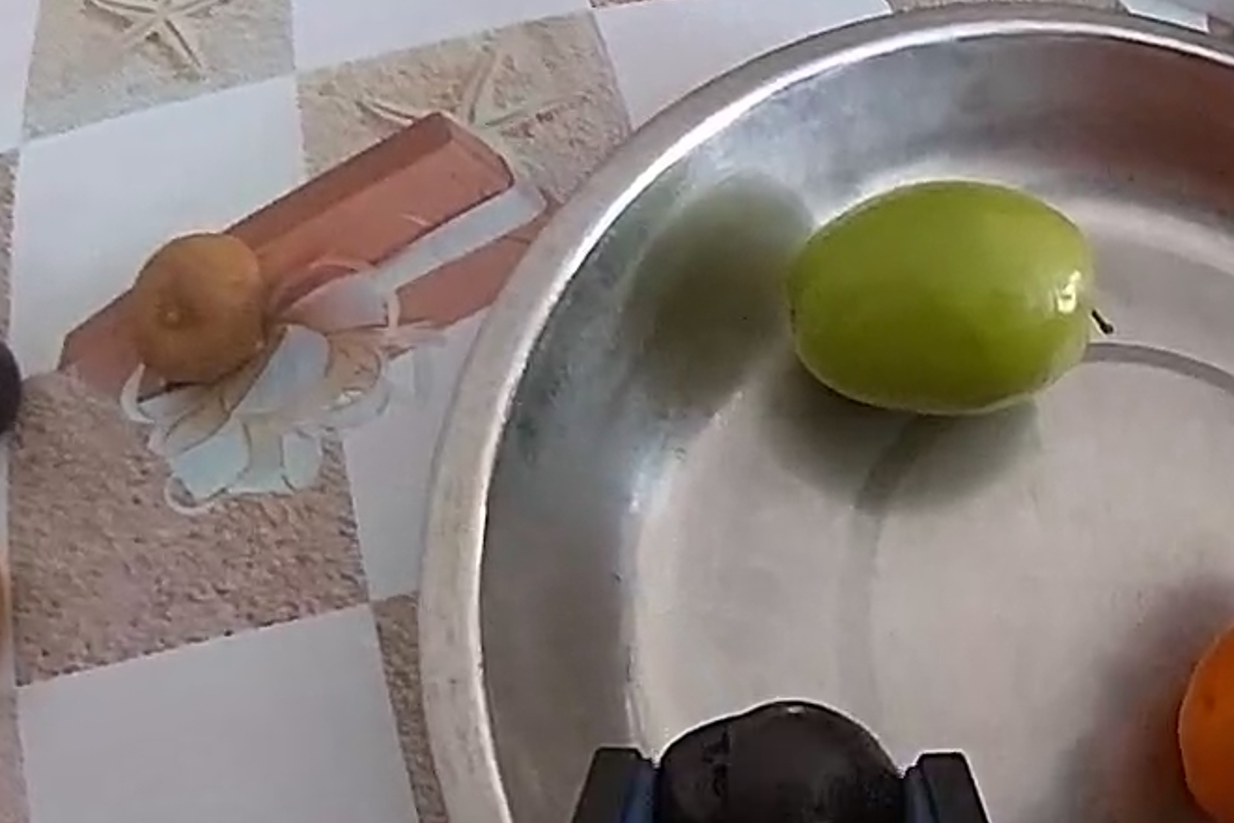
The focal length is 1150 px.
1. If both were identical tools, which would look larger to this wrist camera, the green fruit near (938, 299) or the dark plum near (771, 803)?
the dark plum
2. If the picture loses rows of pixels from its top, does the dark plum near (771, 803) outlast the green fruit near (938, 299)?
yes
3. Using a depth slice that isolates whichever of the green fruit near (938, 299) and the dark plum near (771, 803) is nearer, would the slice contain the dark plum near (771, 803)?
yes
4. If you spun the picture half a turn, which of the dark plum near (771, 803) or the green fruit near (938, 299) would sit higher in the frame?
the dark plum
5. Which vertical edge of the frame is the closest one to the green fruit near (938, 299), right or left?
right
